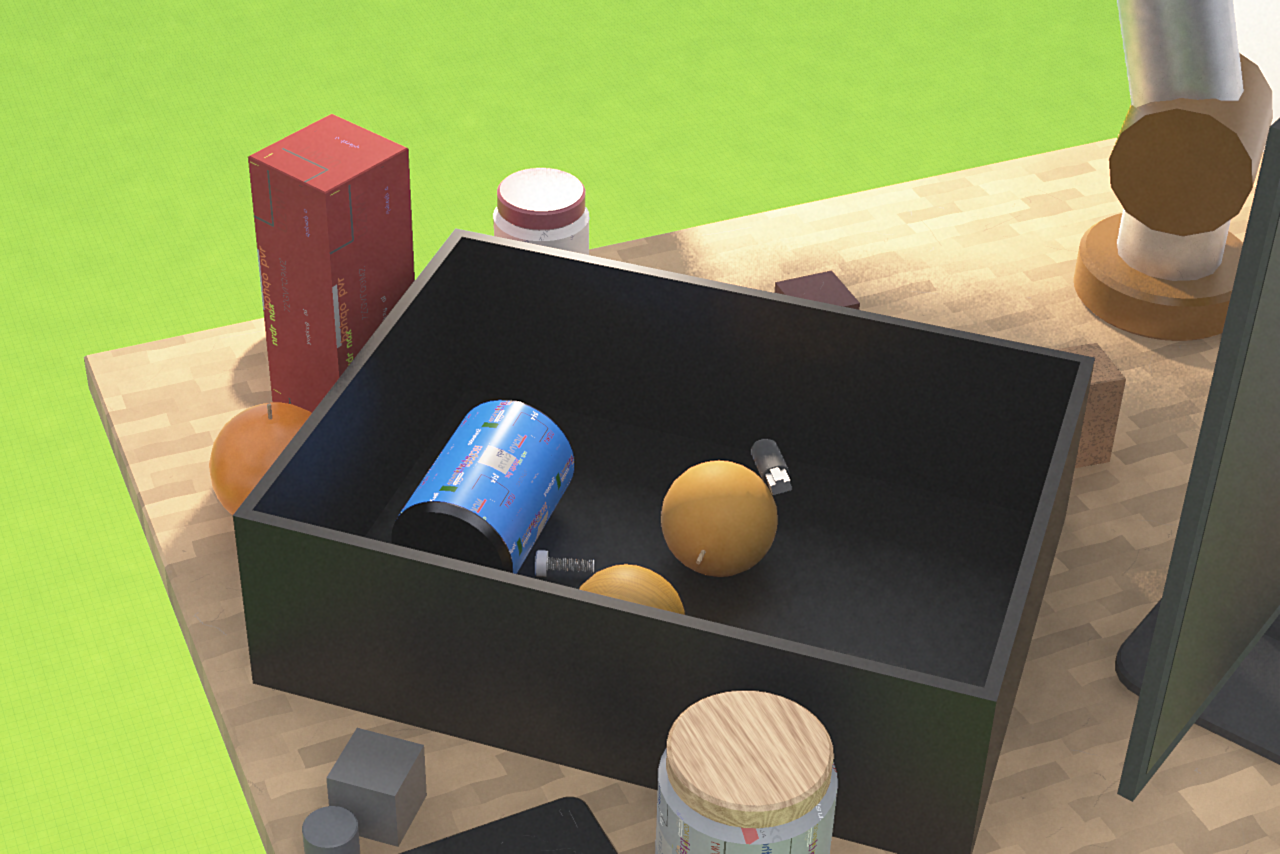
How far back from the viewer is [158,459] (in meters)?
1.329

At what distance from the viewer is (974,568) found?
4.132 feet

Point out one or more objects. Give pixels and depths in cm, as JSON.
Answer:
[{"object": "jar", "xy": [746, 779], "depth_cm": 97.2}, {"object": "cube", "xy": [379, 784], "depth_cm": 106.4}]

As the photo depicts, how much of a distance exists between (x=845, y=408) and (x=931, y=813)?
31.6 centimetres

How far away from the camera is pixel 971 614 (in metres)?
1.227

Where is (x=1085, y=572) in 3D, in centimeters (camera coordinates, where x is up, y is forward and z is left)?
(-8.6, 126.3, -26.5)

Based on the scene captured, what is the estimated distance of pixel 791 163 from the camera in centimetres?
328.2

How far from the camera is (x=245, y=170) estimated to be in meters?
3.227

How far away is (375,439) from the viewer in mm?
1252

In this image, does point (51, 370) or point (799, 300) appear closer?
point (799, 300)

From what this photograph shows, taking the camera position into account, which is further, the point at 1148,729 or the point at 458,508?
the point at 458,508

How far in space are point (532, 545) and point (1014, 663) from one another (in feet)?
0.966

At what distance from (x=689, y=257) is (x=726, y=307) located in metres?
0.249

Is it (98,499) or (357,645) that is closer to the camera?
(357,645)

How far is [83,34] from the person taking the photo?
3571mm

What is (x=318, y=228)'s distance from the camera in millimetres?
1240

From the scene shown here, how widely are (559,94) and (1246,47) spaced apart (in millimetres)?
1895

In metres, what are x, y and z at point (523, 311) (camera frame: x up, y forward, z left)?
(0.073, 1.339, 0.073)
